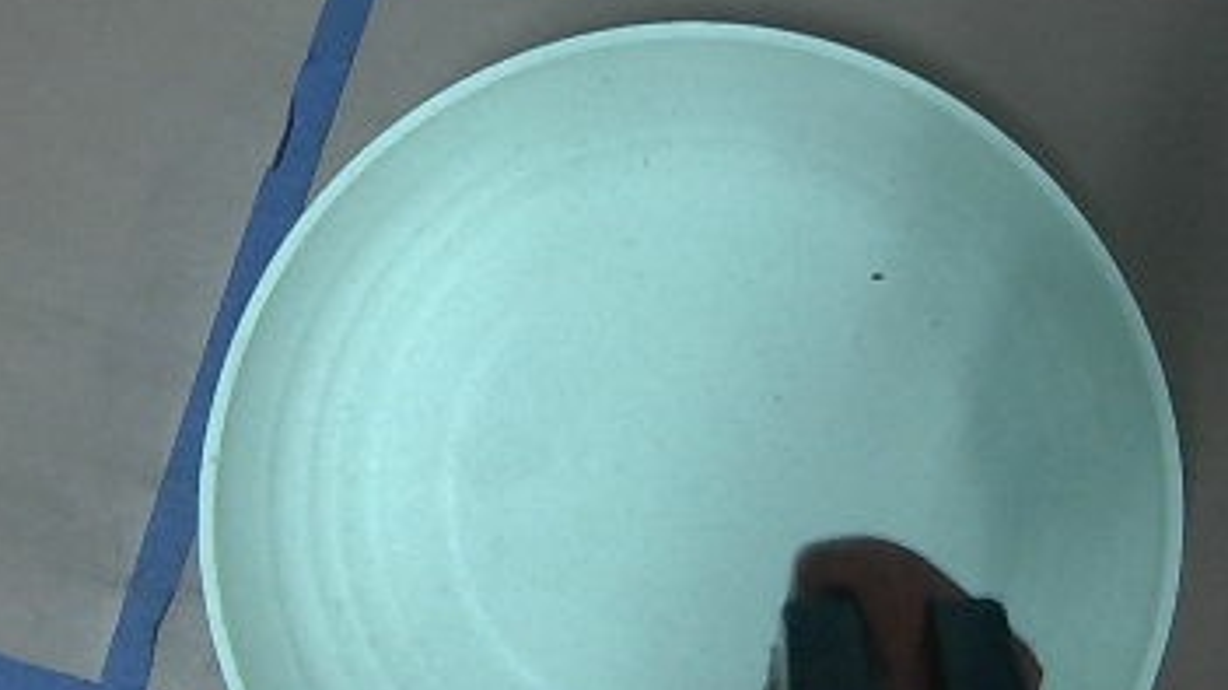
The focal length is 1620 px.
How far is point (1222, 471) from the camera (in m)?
0.36
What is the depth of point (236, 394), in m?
0.33
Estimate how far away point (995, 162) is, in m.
0.34
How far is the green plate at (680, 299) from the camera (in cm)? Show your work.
Physical size ≈ 19.7 cm
Opposite edges: (202, 558), (1138, 322)
Size in the image = √((1138 - 202)² + (558 - 322)²) = 965 px
Distance from the camera = focal length × physical size / size in the image = 1620 × 19.7 / 965 = 33.1 cm
